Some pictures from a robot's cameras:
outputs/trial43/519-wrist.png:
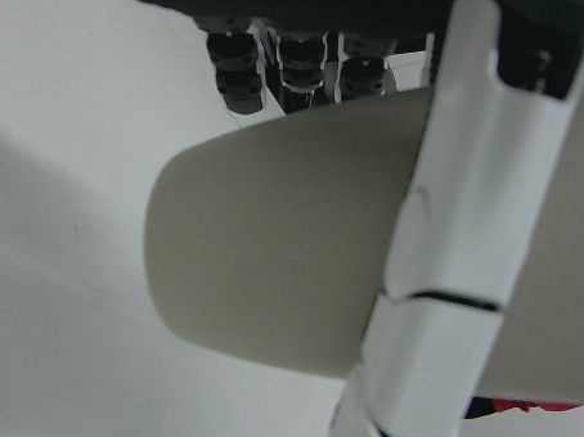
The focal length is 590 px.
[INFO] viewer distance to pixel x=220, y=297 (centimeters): 12
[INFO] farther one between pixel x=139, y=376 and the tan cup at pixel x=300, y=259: pixel x=139, y=376
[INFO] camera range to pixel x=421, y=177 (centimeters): 8
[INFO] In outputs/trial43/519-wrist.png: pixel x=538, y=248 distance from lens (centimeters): 10
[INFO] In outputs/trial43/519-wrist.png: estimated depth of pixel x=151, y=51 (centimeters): 54
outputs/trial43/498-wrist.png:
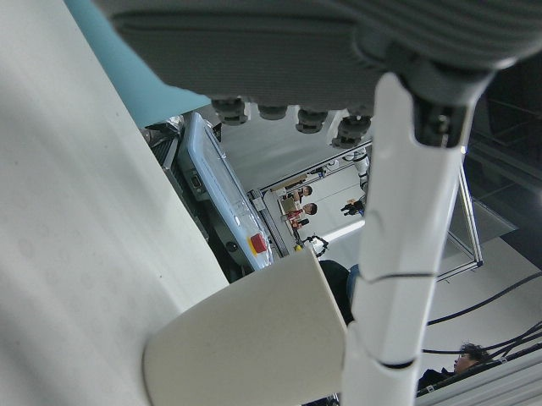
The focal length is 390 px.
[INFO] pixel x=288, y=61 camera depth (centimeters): 8
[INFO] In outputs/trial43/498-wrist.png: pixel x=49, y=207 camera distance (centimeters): 19
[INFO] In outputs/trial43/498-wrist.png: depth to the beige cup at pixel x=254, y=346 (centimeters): 19
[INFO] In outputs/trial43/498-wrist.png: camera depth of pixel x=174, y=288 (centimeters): 29
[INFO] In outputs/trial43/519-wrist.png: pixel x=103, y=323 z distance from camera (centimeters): 42
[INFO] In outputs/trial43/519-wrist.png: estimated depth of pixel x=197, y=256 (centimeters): 12
